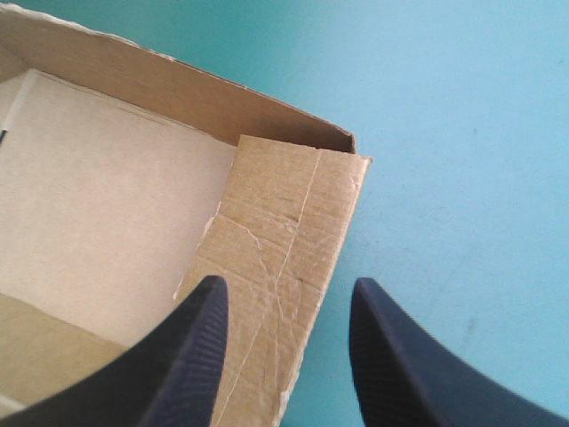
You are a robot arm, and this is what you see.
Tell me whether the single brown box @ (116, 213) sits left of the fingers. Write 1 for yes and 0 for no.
1
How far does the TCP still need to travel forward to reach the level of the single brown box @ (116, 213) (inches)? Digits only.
8.2
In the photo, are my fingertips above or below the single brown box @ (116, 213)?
below
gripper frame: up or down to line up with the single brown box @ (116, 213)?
down
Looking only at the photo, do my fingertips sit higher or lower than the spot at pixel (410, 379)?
higher
